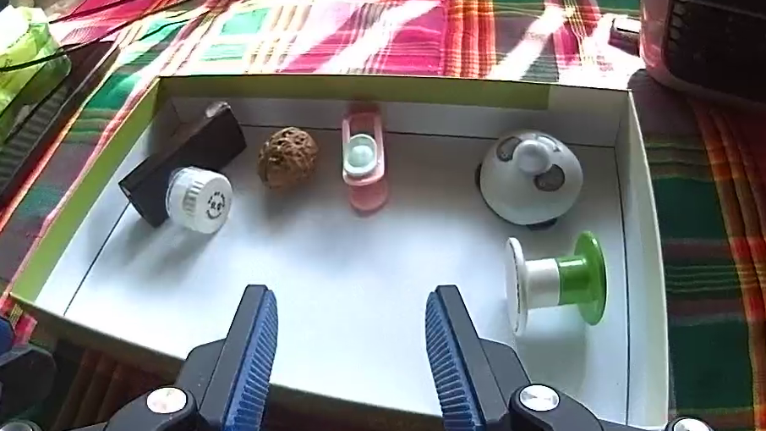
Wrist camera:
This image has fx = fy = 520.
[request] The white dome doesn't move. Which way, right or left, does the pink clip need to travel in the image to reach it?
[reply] Right
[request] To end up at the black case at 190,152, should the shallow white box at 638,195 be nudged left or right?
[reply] Left
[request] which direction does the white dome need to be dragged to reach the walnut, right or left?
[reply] Left
